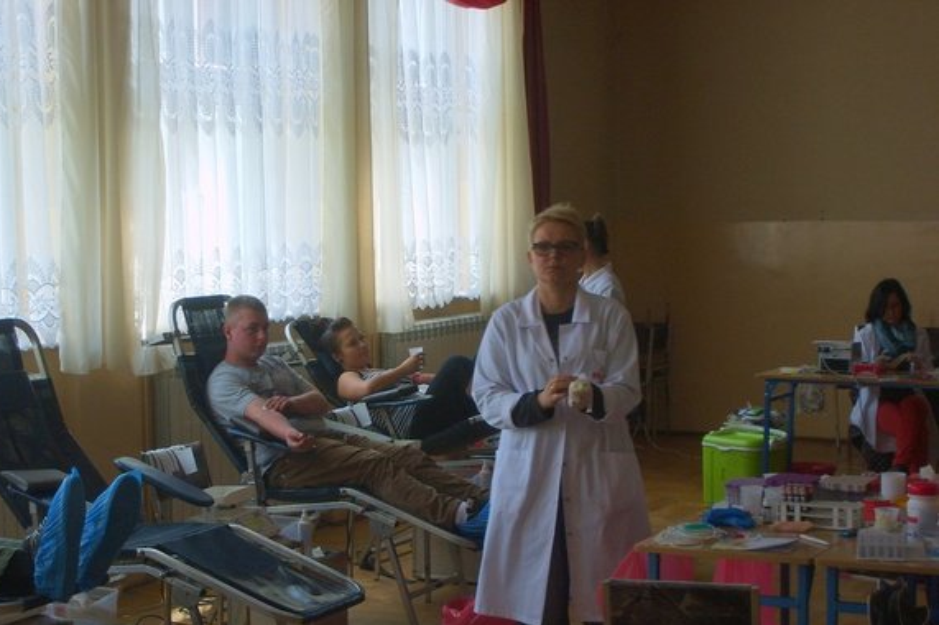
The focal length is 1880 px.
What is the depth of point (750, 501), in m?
5.66
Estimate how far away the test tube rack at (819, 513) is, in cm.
556.0
